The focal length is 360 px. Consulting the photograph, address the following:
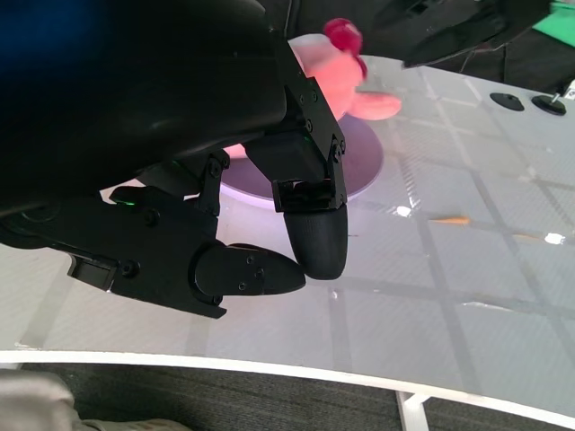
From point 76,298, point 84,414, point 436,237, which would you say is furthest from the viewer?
point 84,414

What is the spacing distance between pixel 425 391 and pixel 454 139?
0.337 meters

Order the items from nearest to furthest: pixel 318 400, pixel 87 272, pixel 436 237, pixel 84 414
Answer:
1. pixel 87 272
2. pixel 436 237
3. pixel 84 414
4. pixel 318 400

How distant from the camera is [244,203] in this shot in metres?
0.292

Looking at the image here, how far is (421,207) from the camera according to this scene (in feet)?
1.122

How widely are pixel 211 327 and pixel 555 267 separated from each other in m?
0.311

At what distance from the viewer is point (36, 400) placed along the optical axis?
48.9 cm

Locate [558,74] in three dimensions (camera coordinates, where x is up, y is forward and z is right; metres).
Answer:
(0.341, 0.854, 0.645)

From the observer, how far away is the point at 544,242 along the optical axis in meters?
0.345

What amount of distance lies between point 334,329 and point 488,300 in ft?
0.442

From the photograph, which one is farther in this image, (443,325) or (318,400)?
(318,400)

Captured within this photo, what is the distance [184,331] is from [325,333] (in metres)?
0.087

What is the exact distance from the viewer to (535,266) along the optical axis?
1.044 ft

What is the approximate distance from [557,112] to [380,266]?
1.758 feet

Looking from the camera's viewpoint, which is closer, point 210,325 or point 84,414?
point 210,325

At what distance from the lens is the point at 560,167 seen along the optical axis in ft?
1.527

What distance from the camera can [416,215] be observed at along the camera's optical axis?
332 millimetres

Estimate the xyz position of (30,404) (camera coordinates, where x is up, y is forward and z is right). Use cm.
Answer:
(-25.8, 48.1, -35.7)

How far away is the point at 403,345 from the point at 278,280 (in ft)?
0.480

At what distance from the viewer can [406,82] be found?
0.553 m

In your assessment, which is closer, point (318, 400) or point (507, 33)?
point (507, 33)

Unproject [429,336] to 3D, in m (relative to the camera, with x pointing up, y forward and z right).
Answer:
(-0.083, 0.243, 0.094)

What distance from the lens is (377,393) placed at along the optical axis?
2.904 feet
